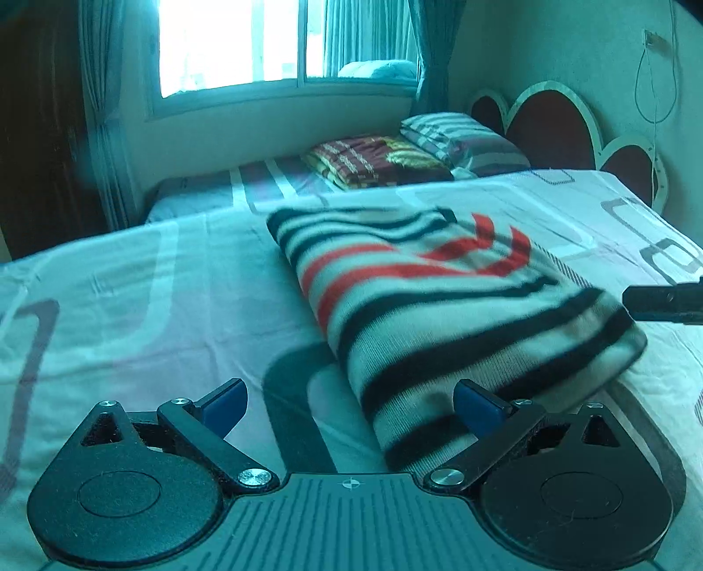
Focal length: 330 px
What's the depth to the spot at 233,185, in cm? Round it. 138
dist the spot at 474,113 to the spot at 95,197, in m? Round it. 2.37
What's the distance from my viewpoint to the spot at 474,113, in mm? 1833
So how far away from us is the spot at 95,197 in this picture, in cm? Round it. 131
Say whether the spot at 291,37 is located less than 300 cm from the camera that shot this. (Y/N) Y
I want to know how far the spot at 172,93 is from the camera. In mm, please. 1250
